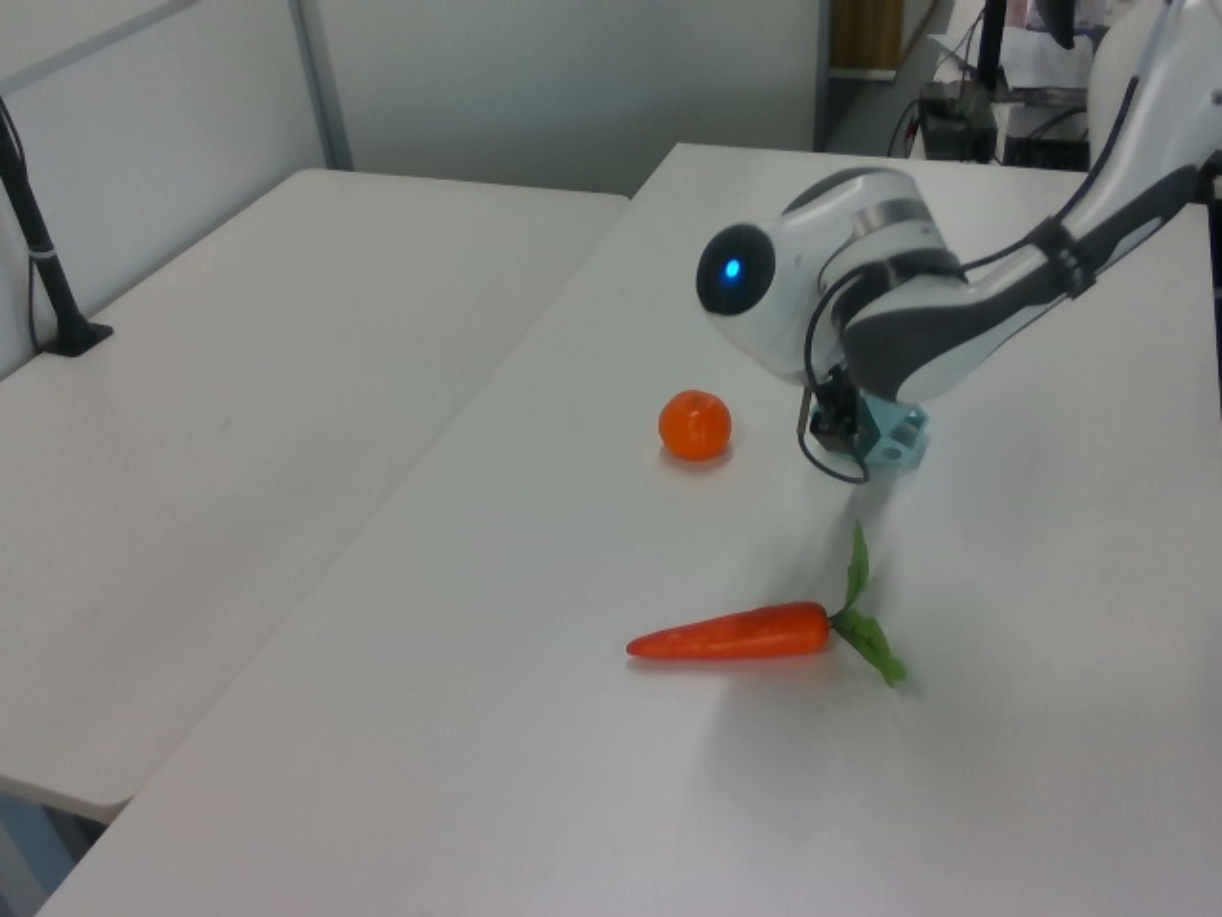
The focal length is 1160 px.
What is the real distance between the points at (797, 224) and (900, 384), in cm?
13.8
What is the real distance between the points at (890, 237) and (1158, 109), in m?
0.19
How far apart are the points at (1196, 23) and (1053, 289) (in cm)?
18.7
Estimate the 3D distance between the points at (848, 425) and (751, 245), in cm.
30.5
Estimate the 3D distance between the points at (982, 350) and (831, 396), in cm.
23.4
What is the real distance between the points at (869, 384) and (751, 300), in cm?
10.7
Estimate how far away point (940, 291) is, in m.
0.81
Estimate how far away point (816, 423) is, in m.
1.05
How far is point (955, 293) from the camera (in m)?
0.81
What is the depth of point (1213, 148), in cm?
78.2
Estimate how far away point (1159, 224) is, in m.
0.80
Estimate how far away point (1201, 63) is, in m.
0.75
